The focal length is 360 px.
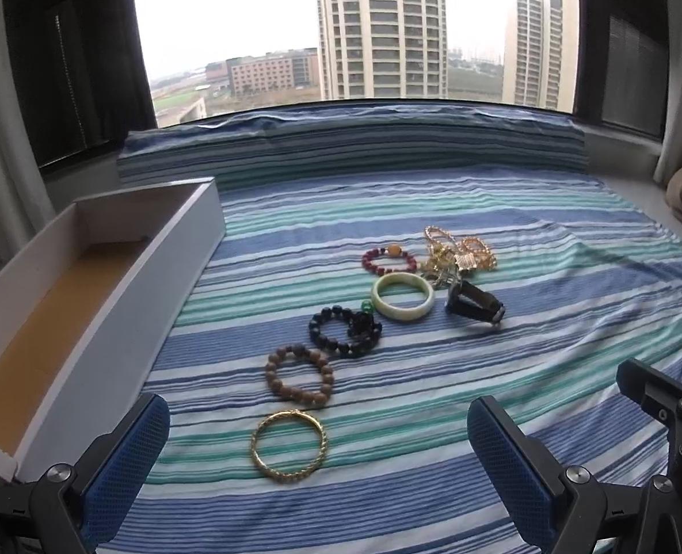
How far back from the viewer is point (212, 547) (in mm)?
204

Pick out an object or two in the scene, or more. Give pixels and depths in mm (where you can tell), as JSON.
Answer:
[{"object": "black bead bracelet", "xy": [346, 332]}, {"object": "long white box", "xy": [113, 331], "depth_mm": 287}, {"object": "gold bangle", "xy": [289, 447]}, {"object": "brown bead bracelet", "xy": [300, 375]}, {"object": "dark band", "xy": [475, 306]}, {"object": "red bead bracelet", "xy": [389, 260]}]

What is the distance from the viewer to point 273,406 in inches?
12.49

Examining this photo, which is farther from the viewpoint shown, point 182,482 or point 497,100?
point 497,100

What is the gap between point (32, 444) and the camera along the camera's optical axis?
0.543ft

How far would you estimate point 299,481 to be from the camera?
0.257 meters

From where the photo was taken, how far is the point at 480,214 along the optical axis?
0.604m

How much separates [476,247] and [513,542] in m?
0.417

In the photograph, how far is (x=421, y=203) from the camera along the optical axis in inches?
25.12

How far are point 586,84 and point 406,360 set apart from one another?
3.764 ft

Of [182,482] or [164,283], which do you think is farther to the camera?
[164,283]

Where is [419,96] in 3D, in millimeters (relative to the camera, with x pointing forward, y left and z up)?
(861, -220, 490)

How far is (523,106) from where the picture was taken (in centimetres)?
88.1

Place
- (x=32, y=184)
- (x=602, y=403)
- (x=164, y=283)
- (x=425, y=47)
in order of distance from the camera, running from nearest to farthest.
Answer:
(x=602, y=403) < (x=164, y=283) < (x=32, y=184) < (x=425, y=47)

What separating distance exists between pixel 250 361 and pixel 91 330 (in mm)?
170

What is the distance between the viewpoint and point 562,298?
0.421 meters

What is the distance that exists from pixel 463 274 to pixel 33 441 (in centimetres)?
51.3

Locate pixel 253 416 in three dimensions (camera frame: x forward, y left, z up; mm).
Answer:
(308, 81, -131)
